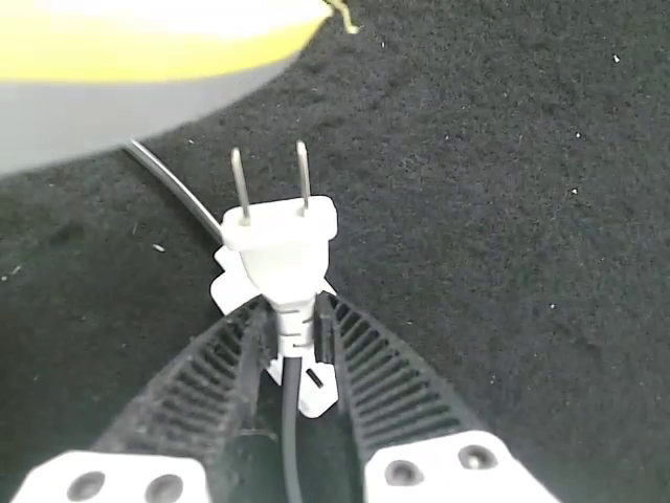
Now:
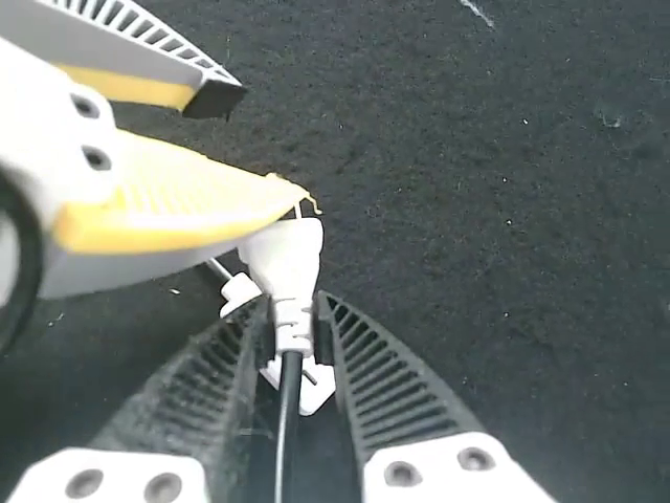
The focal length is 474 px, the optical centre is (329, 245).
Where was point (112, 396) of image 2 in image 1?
[80, 370]
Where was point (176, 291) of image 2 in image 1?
[160, 248]
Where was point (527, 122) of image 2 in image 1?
[618, 59]
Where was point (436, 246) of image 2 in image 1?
[481, 215]
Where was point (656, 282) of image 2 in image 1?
out of view
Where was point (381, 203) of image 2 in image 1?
[422, 154]
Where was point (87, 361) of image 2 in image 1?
[51, 325]
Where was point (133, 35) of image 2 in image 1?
out of view
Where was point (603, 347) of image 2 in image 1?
[656, 352]
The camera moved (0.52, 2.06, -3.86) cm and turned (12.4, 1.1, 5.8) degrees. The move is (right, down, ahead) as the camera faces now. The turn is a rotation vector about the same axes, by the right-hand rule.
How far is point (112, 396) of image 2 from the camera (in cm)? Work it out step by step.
Match in image 1: (80, 370)
Lens distortion: small
With the camera's turn undone = (80, 370) rotated by (-12.4, -1.1, -5.8) degrees = (65, 519)
Disparity in y = 519 − 396 = 123 px
Pixels from centre = 519 − 245 = 274 px
Depth = (focal length × move down − pixels from centre × move ahead) ÷ disparity = (474 × 2.06 − 274 × (-3.86)) ÷ 123 = (976.44 − (-1057.64)) ÷ 123 = 2034.08 ÷ 123 = 16.5 cm
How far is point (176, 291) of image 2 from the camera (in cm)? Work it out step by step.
Match in image 1: (160, 248)
Lens distortion: small
With the camera's turn undone = (160, 248) rotated by (-12.4, -1.1, -5.8) degrees = (151, 371)
Disparity in y = 371 − 291 = 80 px
Pixels from centre = 371 − 245 = 126 px
Depth = (focal length × move down − pixels from centre × move ahead) ÷ disparity = (474 × 2.06 − 126 × (-3.86)) ÷ 80 = (976.44 − (-486.36)) ÷ 80 = 1462.8 ÷ 80 = 18.3 cm
